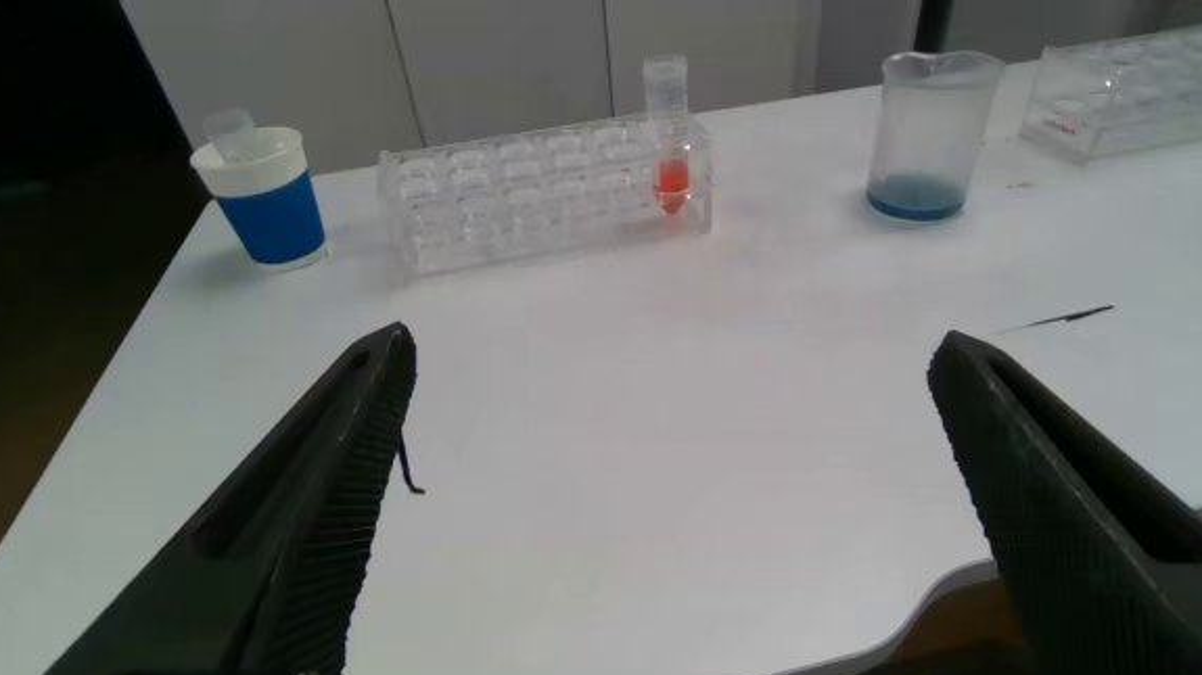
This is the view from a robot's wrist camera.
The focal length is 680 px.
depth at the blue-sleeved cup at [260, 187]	48.1 centimeters
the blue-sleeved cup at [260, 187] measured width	6.5 centimeters
